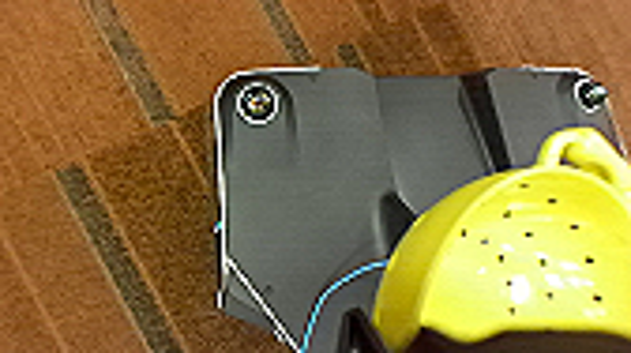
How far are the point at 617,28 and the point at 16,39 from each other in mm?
1530

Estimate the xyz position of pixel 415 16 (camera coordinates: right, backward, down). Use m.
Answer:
(0.252, -0.859, -0.404)

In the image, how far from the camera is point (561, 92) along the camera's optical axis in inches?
22.07

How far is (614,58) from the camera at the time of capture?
3.259 feet

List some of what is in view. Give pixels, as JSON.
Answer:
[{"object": "yellow bowl", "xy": [512, 264]}]

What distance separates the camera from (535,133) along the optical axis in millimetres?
538

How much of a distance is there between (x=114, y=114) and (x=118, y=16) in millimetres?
208

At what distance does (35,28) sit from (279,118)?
0.59m

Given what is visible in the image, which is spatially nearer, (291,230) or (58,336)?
(291,230)

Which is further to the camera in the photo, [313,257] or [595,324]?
[313,257]

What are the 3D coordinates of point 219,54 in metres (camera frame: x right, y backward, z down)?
(-0.207, -0.738, -0.265)

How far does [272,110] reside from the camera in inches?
18.03

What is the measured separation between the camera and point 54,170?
2.125ft

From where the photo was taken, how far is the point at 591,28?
0.99 m

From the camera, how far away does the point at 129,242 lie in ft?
2.16

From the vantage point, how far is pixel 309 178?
17.63 inches

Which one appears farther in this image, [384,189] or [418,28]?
[418,28]

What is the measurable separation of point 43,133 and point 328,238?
60.4 cm
